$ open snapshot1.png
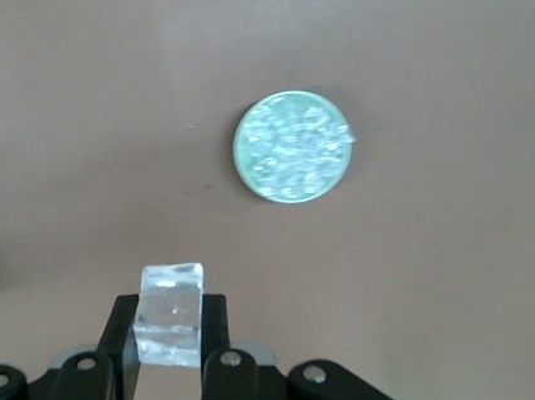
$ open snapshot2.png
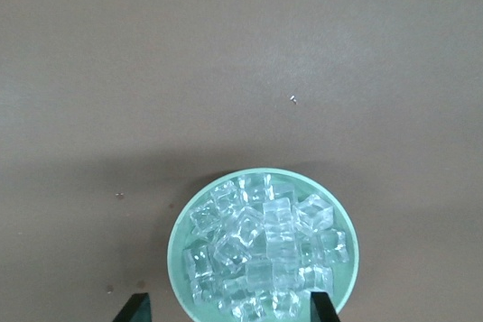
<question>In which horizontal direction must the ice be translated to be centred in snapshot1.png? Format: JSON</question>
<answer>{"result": "right"}</answer>
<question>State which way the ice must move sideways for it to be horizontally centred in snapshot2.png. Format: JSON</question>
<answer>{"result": "left"}</answer>
